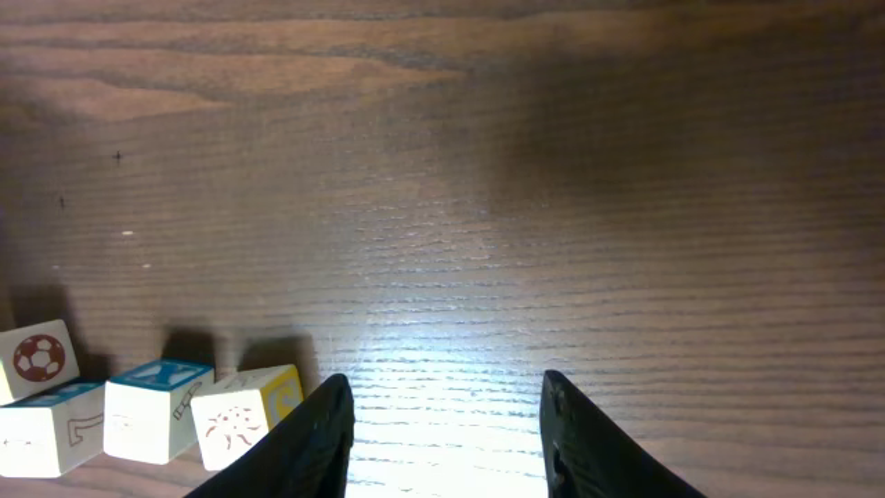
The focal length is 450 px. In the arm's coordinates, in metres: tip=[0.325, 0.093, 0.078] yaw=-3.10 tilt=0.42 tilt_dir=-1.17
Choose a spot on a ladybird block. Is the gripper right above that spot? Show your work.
Ladybird block: pixel (38, 360)
Spot straight below the gripper: (473, 325)
Offset right in the image: about -0.195 m
Offset up in the image: about -0.021 m
Image right, in the arm's axes = (cos(yaw), sin(yaw)) = (cos(-3.10), sin(-3.10)) = (-0.999, -0.042)
Image up, in the arm's axes = (-sin(yaw), cos(yaw)) = (0.042, -0.999)
Move = offset right * image right + offset up * image up = -0.195 * (-0.999, -0.042) + (-0.021) * (0.042, -0.999) = (0.194, 0.029) m
New position = tip + move = (0.325, 0.093) + (0.194, 0.029) = (0.519, 0.122) m
Length of the move = sqrt(0.194^2 + 0.029^2) = 0.196 m
Lined up (within 0.02 m)? 0.196 >= 0.02, so no
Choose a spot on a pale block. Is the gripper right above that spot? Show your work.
Pale block: pixel (148, 428)
Spot straight below the gripper: (473, 325)
Offset right in the image: about -0.127 m
Offset up in the image: about -0.041 m
Image right, in the arm's axes = (cos(yaw), sin(yaw)) = (cos(-3.10), sin(-3.10)) = (-0.999, -0.042)
Image up, in the arm's axes = (-sin(yaw), cos(yaw)) = (0.042, -0.999)
Move = offset right * image right + offset up * image up = -0.127 * (-0.999, -0.042) + (-0.041) * (0.042, -0.999) = (0.125, 0.046) m
New position = tip + move = (0.325, 0.093) + (0.125, 0.046) = (0.450, 0.139) m
Length of the move = sqrt(0.125^2 + 0.046^2) = 0.133 m
Lined up (within 0.02 m)? 0.133 >= 0.02, so no
